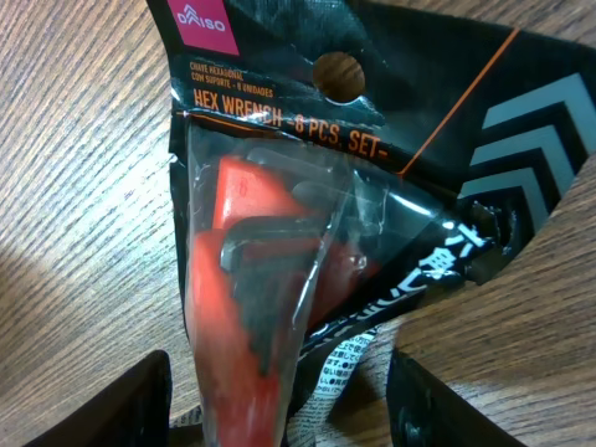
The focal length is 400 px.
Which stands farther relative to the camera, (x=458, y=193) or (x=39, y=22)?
(x=39, y=22)

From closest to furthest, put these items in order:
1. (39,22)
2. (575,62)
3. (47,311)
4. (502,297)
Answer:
1. (575,62)
2. (502,297)
3. (39,22)
4. (47,311)

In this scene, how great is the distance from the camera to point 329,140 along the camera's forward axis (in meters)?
0.080

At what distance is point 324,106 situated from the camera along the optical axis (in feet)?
0.261

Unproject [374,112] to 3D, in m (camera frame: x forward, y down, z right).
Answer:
(0.077, -0.021, 0.014)

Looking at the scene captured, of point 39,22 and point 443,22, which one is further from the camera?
point 39,22

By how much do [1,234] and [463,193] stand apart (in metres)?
0.150

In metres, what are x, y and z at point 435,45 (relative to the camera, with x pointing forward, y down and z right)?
(0.071, -0.031, 0.024)

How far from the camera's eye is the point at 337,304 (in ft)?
0.265

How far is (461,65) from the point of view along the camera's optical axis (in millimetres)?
70

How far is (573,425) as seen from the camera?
0.089 m

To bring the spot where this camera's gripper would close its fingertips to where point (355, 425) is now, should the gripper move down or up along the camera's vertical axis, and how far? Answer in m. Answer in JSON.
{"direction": "down", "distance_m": 0.020}

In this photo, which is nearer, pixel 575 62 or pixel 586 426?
pixel 575 62

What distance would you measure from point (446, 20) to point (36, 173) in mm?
122

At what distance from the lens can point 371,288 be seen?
7.9 cm

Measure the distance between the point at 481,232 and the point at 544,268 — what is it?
0.021m

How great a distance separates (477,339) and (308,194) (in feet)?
0.167

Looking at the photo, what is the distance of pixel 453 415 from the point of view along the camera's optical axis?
0.065m

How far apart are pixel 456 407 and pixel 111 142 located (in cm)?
10.4

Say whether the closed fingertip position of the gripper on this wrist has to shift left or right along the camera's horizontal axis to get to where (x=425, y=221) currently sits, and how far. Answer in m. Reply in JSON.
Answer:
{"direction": "right", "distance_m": 0.027}

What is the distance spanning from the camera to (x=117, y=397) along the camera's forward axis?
6.7 centimetres

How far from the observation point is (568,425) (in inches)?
3.52

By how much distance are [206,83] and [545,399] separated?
10.0 cm

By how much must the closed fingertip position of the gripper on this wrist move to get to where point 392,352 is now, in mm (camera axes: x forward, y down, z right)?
(1, -4, 27)

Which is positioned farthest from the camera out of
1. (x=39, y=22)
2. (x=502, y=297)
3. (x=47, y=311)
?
(x=47, y=311)

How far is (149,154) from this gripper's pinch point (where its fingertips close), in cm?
6.5

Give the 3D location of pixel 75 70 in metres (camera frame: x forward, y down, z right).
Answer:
(0.107, -0.042, -0.061)
